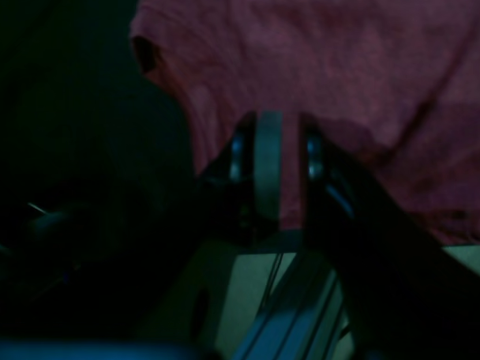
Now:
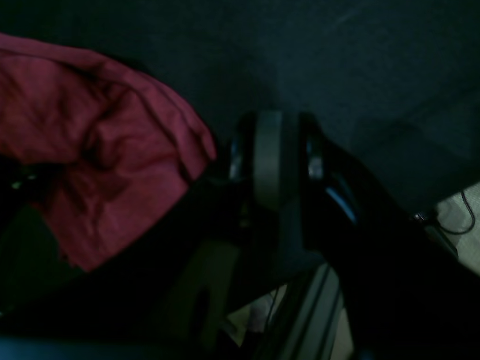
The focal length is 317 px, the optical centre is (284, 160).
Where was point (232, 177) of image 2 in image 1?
on the gripper
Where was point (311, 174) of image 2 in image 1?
on the gripper
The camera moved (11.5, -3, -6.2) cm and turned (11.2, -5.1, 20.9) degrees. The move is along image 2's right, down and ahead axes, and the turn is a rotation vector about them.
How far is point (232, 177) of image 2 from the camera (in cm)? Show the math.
Match in image 1: it moves with the camera, so can't triangulate
Depth: about 7.9 cm
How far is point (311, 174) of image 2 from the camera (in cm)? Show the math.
Match in image 1: it moves with the camera, so can't triangulate
Depth: about 8.1 cm
